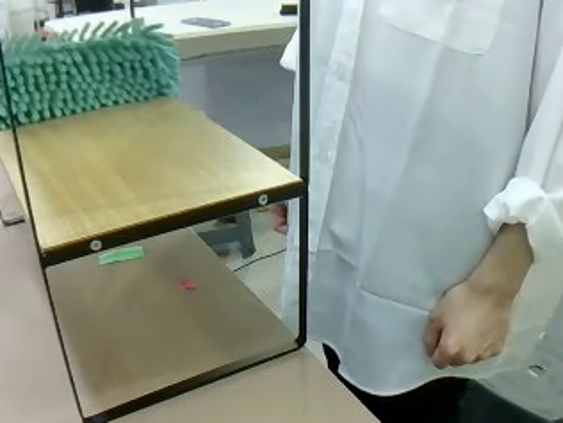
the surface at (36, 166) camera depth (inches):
21
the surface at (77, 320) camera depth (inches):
24
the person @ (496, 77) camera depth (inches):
22
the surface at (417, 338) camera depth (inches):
27
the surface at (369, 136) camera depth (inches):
25
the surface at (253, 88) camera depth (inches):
164
